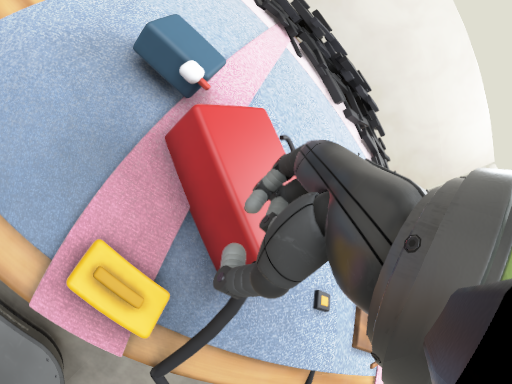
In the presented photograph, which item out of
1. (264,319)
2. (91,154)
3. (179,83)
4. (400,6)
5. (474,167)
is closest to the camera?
(91,154)

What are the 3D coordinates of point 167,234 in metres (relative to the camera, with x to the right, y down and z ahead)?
(-0.098, 0.047, 0.249)

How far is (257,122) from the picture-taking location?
0.314m

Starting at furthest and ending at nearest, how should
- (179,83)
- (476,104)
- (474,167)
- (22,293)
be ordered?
(474,167), (476,104), (179,83), (22,293)

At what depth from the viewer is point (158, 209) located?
25.1 cm

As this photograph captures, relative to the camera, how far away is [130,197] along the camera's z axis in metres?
0.230

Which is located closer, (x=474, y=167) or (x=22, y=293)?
(x=22, y=293)

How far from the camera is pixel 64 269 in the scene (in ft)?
0.514

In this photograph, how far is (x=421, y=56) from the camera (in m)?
1.215

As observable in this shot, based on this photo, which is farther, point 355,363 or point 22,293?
point 355,363

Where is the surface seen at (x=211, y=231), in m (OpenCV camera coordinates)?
(-0.052, 0.046, 0.270)

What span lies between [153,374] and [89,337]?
0.076m

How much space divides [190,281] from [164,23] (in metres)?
0.334

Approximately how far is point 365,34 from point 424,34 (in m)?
0.446

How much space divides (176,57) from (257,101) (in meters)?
0.259

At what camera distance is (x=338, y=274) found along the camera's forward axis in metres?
0.065

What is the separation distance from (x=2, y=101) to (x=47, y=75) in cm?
6.7

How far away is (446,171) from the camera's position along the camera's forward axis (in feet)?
5.953

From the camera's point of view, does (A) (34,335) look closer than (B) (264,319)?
No

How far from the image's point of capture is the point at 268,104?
527 mm

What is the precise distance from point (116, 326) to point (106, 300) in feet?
0.126

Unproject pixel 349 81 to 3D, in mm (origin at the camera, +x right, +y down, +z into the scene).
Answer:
(510, -602, 1132)

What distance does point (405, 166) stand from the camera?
1946mm
